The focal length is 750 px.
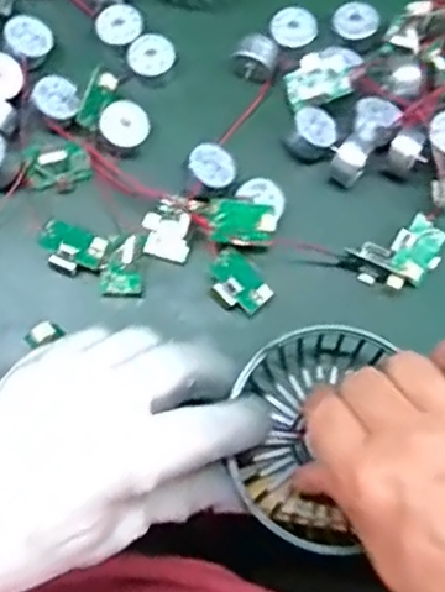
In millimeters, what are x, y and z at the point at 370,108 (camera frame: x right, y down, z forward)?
(73, -92, 359)

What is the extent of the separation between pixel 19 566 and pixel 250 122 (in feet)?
0.738

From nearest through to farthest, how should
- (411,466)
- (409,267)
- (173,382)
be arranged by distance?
1. (411,466)
2. (173,382)
3. (409,267)

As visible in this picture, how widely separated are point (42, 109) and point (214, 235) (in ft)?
0.347

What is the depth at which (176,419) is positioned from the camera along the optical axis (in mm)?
280

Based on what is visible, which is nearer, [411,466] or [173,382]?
[411,466]

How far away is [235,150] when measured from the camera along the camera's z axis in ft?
1.214

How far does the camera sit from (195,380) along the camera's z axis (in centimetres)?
28.6

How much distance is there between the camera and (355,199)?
37.0cm

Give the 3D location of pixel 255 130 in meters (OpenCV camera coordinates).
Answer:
(0.017, -0.084, 0.373)

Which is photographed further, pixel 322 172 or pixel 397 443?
pixel 322 172

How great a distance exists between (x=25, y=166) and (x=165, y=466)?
0.171 m

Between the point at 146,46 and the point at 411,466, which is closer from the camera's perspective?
the point at 411,466

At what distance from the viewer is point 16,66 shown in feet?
1.233

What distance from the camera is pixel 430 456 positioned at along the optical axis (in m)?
0.246

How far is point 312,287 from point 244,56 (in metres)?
0.120

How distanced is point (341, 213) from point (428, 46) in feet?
0.319

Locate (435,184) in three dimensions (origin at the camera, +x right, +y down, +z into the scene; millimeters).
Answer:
(103, -54, 356)

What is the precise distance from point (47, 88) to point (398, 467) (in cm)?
24.4

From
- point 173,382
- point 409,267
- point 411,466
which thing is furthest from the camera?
point 409,267

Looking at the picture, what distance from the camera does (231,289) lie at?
0.338 m

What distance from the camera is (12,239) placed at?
0.366 metres

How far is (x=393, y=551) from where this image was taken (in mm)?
251
